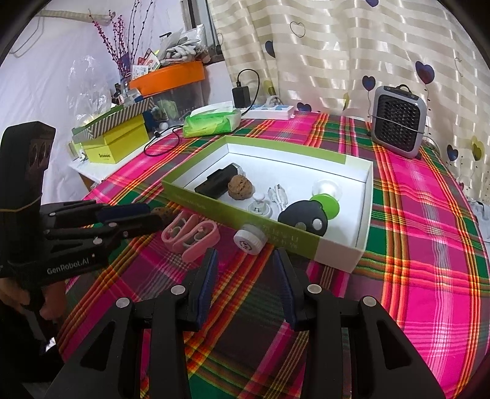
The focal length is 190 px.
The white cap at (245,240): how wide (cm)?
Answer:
It measures about 2.6 centimetres.
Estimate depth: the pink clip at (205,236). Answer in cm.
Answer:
The camera is 18.6 centimetres from the pink clip at (205,236).
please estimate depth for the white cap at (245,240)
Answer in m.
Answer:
Approximately 0.160 metres.
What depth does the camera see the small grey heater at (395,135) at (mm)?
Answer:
It's roughly 260 millimetres from the lens.
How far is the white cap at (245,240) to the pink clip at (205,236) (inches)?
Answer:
It comes to 1.9 inches.
